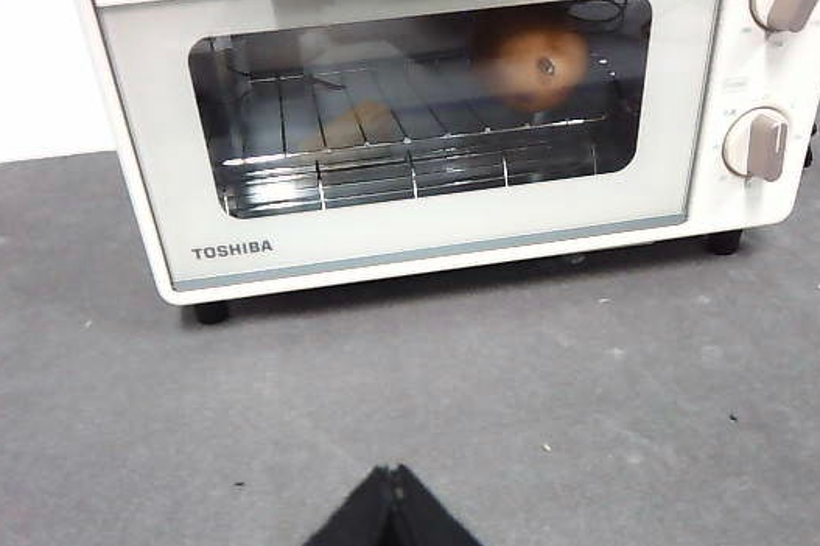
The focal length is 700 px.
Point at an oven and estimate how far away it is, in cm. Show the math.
Pixel: (424, 245)
Edge pixels: (117, 148), (809, 148)
Apparent size = 809 − 117 = 692 px
Actual size ≈ 35.9 cm
Depth = focal length × actual size ÷ apparent size = 700 × 35.9 ÷ 692 = 36.3 cm
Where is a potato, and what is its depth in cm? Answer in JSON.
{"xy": [537, 63], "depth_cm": 34.8}
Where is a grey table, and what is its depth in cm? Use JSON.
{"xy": [67, 409], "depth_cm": 36.4}
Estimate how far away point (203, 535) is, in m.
0.286
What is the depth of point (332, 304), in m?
0.432
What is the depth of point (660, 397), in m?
0.332
